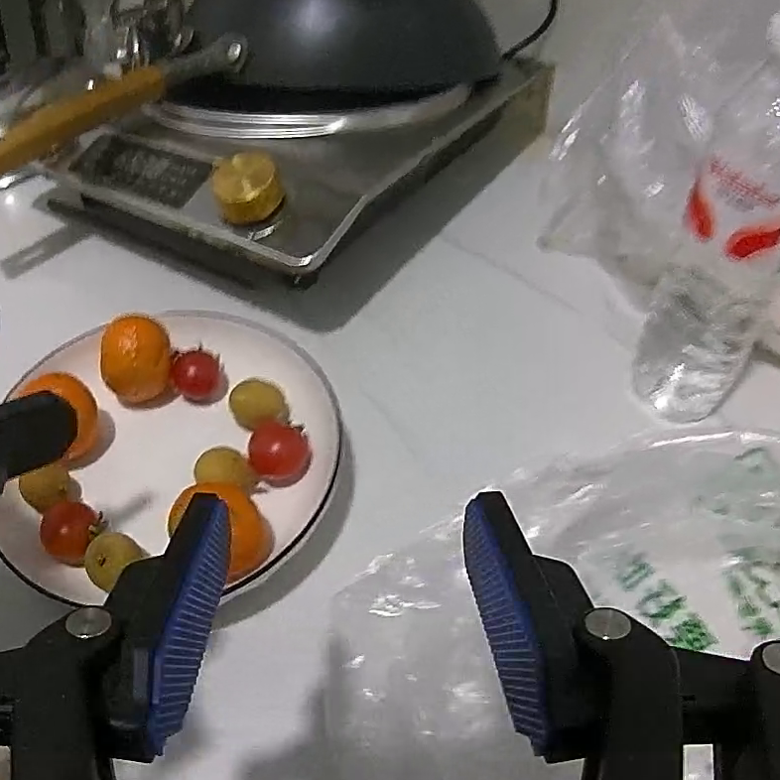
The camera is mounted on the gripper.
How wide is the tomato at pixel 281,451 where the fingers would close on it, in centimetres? about 2.8 cm
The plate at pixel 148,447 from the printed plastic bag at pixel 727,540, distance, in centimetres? about 29.0 cm
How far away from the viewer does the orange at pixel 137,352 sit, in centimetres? about 29.0 cm
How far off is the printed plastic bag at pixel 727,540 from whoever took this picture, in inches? about 9.5 in
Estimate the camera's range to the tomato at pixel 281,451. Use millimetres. about 265 mm
